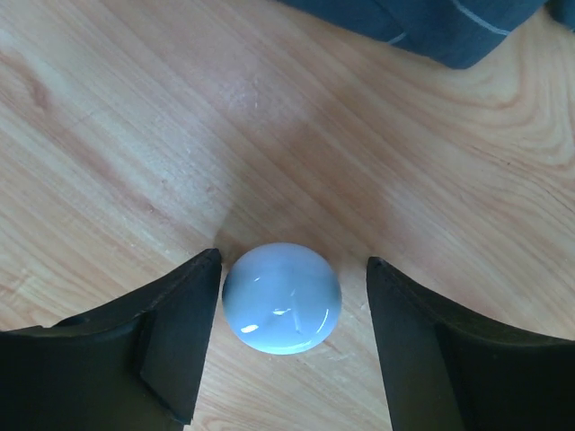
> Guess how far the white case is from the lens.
~12.8 centimetres
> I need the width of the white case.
~4.6 centimetres
